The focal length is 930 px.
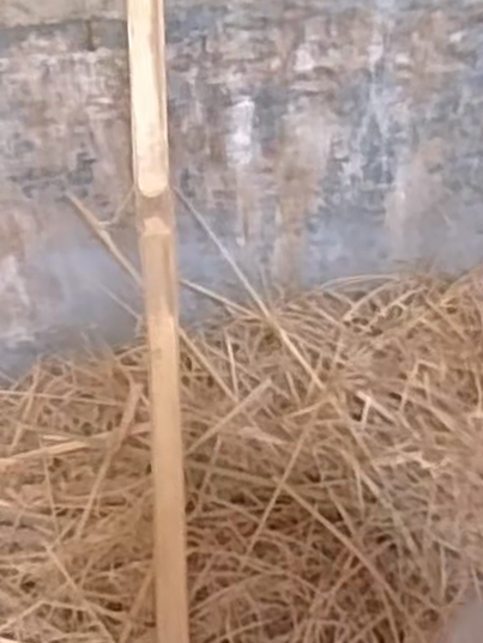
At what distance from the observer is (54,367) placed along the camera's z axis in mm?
1025

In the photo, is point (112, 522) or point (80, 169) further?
point (112, 522)

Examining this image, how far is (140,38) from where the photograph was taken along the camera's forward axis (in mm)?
624

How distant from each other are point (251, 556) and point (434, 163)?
0.401 meters

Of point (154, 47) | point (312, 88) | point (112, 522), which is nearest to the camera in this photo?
point (154, 47)

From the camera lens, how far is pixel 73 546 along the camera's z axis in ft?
3.054

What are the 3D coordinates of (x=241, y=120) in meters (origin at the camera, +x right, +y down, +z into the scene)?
(-0.001, -0.176, 0.825)

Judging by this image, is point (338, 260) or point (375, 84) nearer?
point (375, 84)

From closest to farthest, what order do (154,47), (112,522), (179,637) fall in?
(154,47)
(179,637)
(112,522)

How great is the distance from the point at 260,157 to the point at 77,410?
0.359 meters

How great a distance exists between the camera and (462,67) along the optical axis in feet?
2.617

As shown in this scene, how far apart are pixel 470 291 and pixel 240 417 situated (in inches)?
10.15

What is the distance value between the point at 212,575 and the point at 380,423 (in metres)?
0.219

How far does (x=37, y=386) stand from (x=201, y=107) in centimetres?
39.1

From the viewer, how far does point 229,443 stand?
0.952m

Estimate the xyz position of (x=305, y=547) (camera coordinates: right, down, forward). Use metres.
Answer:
(0.058, 0.211, 0.870)

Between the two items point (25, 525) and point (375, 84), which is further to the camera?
point (25, 525)

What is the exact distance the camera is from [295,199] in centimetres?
89.7

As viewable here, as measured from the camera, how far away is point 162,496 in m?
0.698

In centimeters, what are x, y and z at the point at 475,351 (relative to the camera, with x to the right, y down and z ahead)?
(22.5, 3.0, 92.9)

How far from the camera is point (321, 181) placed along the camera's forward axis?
880mm

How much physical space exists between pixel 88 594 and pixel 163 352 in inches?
12.33

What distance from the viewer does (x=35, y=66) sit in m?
0.766
